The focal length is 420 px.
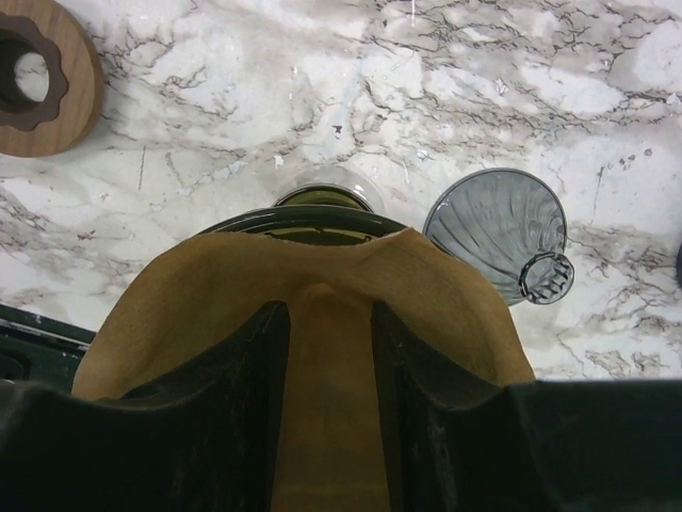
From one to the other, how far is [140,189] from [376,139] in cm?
17.2

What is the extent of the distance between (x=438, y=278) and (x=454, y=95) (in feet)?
0.689

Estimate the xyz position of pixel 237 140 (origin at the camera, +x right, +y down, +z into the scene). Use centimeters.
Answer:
(-7.4, -8.2, 28.9)

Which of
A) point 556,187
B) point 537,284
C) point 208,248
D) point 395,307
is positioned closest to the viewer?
point 208,248

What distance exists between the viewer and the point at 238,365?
87 millimetres

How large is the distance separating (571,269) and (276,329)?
0.189 m

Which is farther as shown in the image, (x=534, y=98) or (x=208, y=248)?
(x=534, y=98)

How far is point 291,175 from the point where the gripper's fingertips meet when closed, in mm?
171

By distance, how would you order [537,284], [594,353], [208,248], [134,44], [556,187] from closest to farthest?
[208,248] → [537,284] → [134,44] → [556,187] → [594,353]

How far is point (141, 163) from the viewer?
0.959 feet

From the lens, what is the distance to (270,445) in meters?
0.112

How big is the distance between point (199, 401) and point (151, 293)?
5.0 centimetres

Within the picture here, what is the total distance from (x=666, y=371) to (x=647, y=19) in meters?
0.278

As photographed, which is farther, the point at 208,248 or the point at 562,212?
the point at 562,212

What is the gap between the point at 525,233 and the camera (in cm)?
31.4

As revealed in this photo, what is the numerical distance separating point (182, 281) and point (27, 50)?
0.876 feet

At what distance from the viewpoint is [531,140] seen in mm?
295

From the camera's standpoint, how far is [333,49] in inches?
10.81

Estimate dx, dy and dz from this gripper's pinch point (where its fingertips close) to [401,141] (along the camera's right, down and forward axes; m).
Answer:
(0.046, -0.102, 0.144)

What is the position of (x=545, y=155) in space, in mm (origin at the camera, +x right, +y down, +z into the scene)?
(144, -75, 298)

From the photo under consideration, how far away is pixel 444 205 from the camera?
1.003 feet

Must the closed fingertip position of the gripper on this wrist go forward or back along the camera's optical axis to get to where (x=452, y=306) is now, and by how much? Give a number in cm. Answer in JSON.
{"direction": "back", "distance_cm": 3.0}

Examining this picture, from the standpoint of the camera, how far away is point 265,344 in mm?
107

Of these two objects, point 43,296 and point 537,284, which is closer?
point 537,284

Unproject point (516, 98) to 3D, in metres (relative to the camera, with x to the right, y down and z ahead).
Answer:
(0.119, -0.111, 0.287)

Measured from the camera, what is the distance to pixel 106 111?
0.923 ft

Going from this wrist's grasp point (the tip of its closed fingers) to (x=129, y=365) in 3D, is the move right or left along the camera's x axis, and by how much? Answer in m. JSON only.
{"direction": "left", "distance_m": 0.047}
